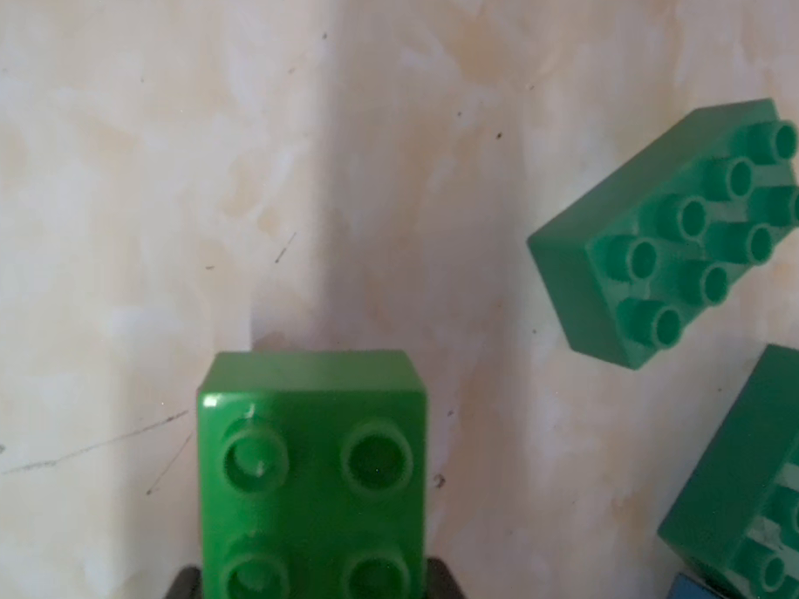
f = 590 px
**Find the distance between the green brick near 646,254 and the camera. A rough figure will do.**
0.13 m, roughly.

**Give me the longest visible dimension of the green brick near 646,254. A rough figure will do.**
It comes to about 0.07 m.

